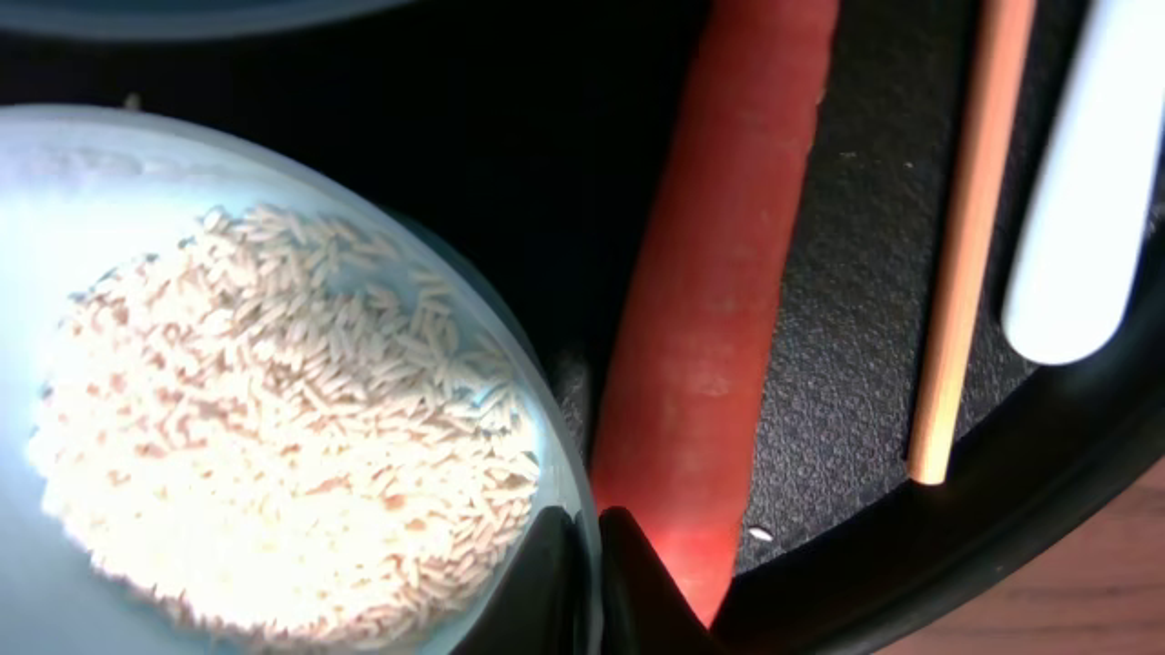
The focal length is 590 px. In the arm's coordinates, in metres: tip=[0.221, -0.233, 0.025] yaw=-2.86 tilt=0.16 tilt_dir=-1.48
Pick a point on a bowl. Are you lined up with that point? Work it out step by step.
Bowl: at (115, 173)
Going straight down, the gripper lands at: (579, 444)
Gap right in the image ≈ -0.071 m
Gap up in the image ≈ 0.056 m
Image right, in the arm's axes = (cos(yaw), sin(yaw)) = (cos(-2.86), sin(-2.86)) = (-0.961, -0.278)
Image up, in the arm's axes = (-sin(yaw), cos(yaw)) = (0.278, -0.961)
Move = gap right × image right + gap up × image up = -0.071 × (-0.961, -0.278) + 0.056 × (0.278, -0.961) = (0.084, -0.034) m
Target = tip + move = (0.221, -0.233) + (0.084, -0.034) = (0.305, -0.267) m
Length of the move = √(0.084² + (-0.034)²) = 0.091 m
Lined up (within 0.02 m)? 0.091 ≥ 0.02, so no
